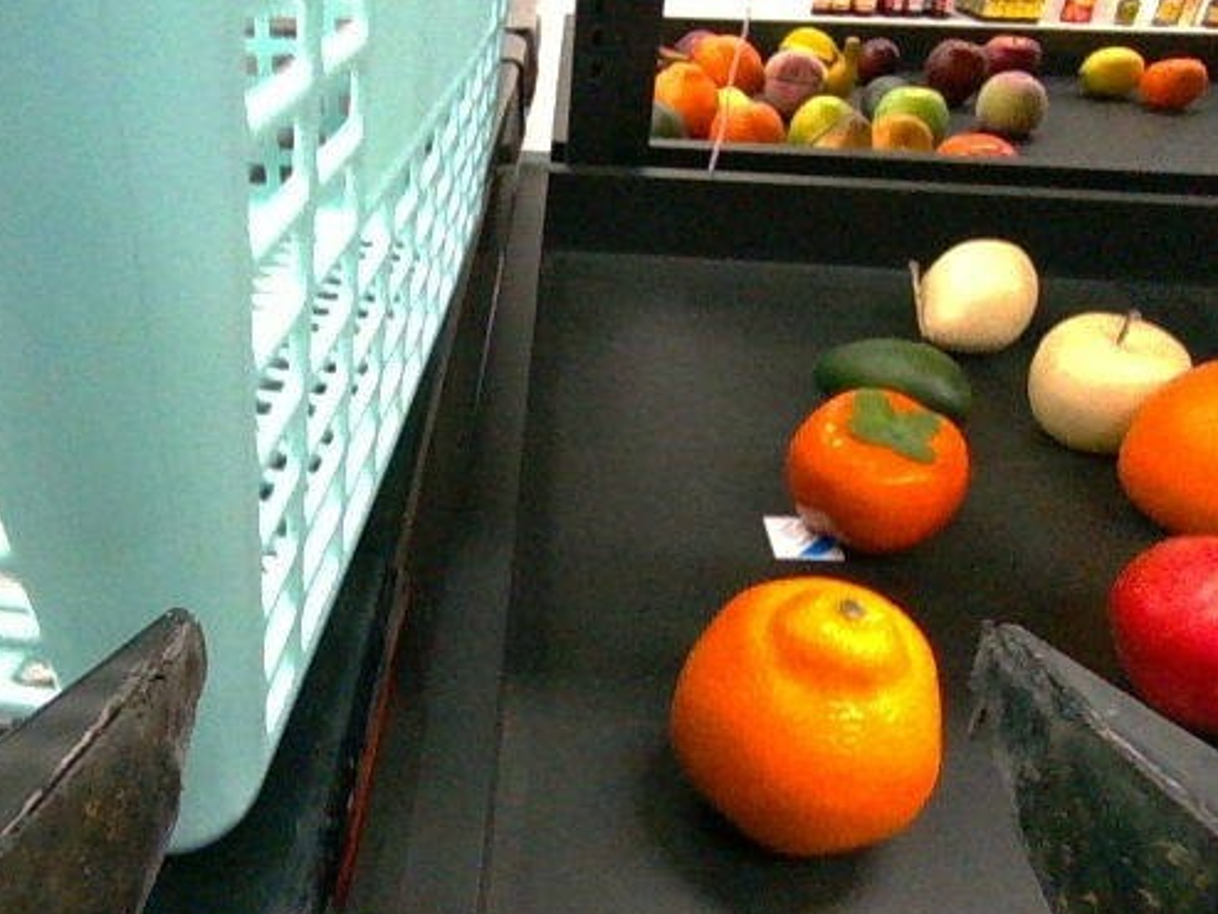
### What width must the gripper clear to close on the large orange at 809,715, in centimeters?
Just about 8.6 cm.

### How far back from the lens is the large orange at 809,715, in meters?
About 0.302 m from the camera.

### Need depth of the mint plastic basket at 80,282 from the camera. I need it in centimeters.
That's 11.4 cm.

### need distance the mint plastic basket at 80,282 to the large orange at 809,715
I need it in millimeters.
The distance is about 259 mm.

